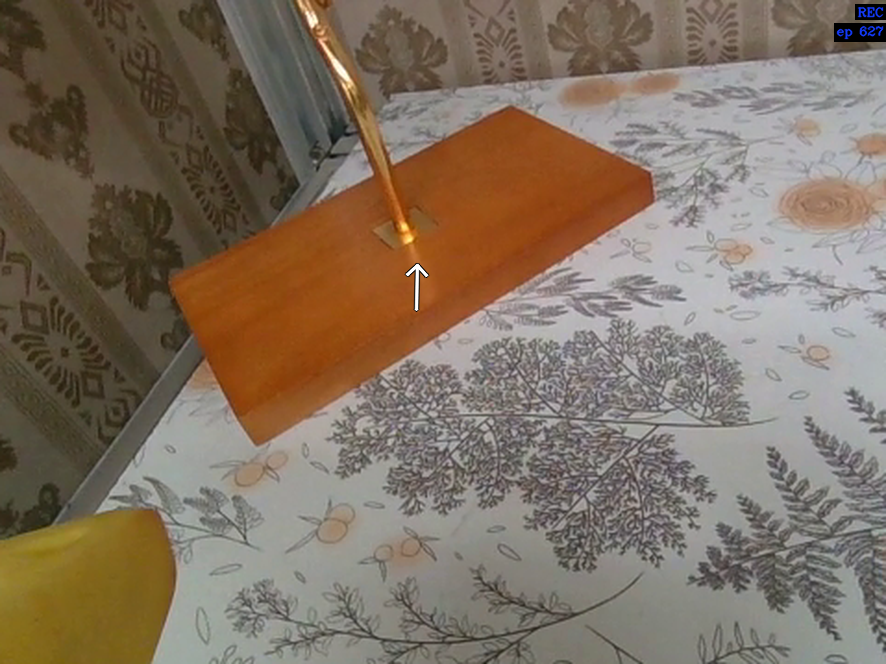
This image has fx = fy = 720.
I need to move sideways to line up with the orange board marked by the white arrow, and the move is five centimetres left.
